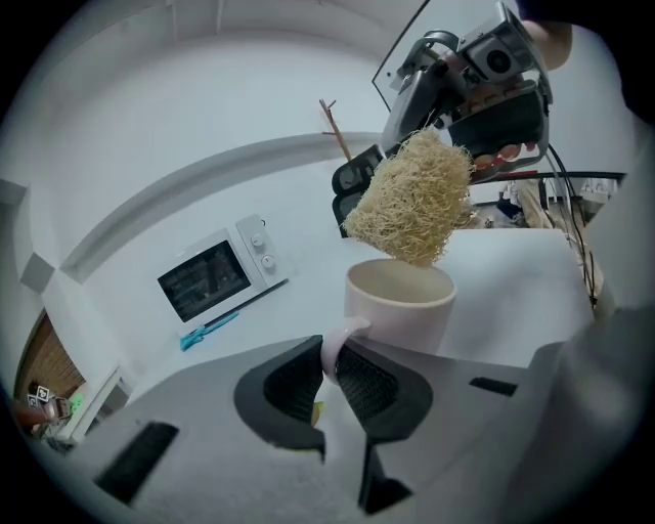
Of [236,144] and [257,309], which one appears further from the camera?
[236,144]

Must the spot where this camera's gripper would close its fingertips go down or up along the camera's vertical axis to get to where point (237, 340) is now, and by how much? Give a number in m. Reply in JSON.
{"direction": "down", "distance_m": 0.125}

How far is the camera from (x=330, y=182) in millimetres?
1069

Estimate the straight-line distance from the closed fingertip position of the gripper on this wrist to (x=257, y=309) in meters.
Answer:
0.374

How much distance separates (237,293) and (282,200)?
69.2cm

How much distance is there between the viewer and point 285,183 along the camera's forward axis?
36.67 inches

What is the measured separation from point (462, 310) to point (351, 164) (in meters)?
0.779

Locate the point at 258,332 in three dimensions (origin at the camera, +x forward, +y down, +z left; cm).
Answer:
(29.9, 15.5, 14.7)

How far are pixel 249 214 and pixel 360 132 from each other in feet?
3.473

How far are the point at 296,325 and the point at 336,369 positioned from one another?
0.199 m

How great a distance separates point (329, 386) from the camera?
0.143 meters

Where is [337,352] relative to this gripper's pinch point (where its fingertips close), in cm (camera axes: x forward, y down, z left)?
(-1.9, 0.6, 0.1)

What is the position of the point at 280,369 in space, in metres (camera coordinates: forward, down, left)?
(0.063, 0.052, 0.022)

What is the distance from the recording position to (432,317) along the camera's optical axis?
0.081 meters

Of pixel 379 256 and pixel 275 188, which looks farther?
pixel 275 188

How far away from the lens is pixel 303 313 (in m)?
0.305

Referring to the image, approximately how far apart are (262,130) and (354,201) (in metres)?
0.703

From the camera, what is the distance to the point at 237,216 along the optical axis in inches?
32.48

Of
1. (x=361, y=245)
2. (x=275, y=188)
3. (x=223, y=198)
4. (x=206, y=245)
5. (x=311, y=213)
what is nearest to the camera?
(x=206, y=245)

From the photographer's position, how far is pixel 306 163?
3.216ft

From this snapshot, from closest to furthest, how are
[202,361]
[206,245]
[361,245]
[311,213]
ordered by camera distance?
[202,361]
[206,245]
[361,245]
[311,213]

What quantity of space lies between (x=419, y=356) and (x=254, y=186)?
1058 millimetres

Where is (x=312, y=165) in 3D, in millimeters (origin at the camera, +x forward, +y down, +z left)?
(1002, -681, 102)

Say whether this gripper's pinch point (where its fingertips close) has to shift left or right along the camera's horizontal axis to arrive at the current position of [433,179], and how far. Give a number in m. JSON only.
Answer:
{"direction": "right", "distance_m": 0.042}

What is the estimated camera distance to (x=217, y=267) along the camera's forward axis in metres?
0.414

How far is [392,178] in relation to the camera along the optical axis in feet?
0.243

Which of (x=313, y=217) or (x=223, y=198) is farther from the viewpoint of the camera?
(x=313, y=217)
